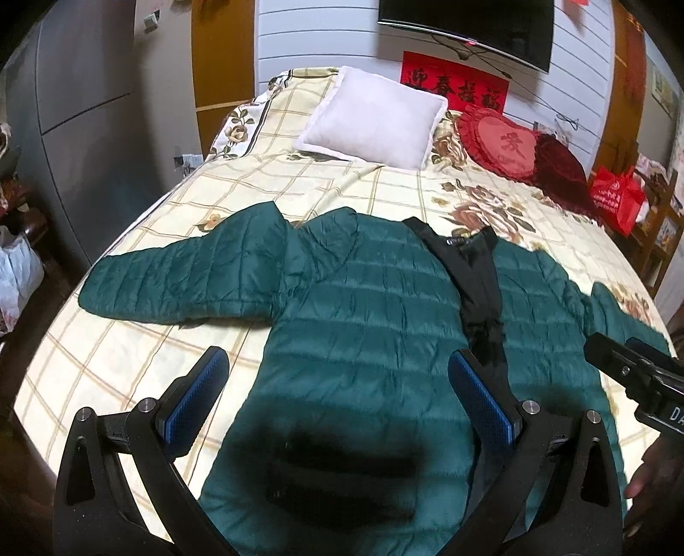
1. is the surface at (x=384, y=343) nearer to camera compared to the white pillow near (x=376, y=118)
True or false?
True.
2. How far is it from the white pillow near (x=376, y=118) over to the cream checked flowered cover near (x=128, y=355)? A rough figure will do. Say it as you would aloud.
Eighty-two centimetres.
3. The dark green quilted jacket near (x=368, y=325) from the surface at (x=428, y=113), distance? A rough figure will do. Say it as you would aloud.
Seventy-eight centimetres.
4. Answer this for the image: the surface at (x=337, y=90) closer to the camera than the cream checked flowered cover near (x=128, y=355)? True or false?
False.
5. Looking at this photo, is the surface at (x=151, y=107) or the dark green quilted jacket near (x=368, y=325) farther from where the picture was taken?
The surface at (x=151, y=107).
6. Next, the distance between the surface at (x=151, y=107) and the surface at (x=323, y=405). A rough figure will do. Say it as you would aloud.
One hundred seventy-eight centimetres.
7. Q: distance between the surface at (x=402, y=244) and the surface at (x=384, y=343)? A rough figure will do. Say it as you would aloud.
Seventeen centimetres.
8. Need depth of the surface at (x=323, y=405) from the camera. A rough figure will do. Say it as you would aloud.
Twenty-one centimetres.
